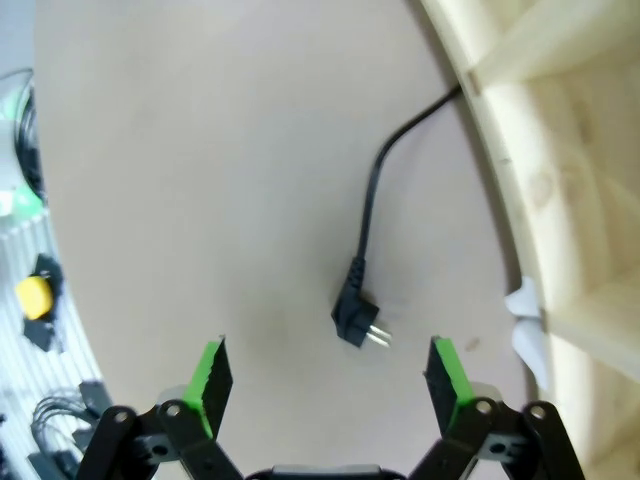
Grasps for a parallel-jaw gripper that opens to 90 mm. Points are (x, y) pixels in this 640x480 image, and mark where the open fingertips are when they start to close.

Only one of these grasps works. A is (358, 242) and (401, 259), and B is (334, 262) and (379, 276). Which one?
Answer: B

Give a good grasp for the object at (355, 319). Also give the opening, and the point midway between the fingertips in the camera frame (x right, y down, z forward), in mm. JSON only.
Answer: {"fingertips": [[332, 275], [391, 297]], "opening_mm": 52, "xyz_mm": [31, 32, 293]}

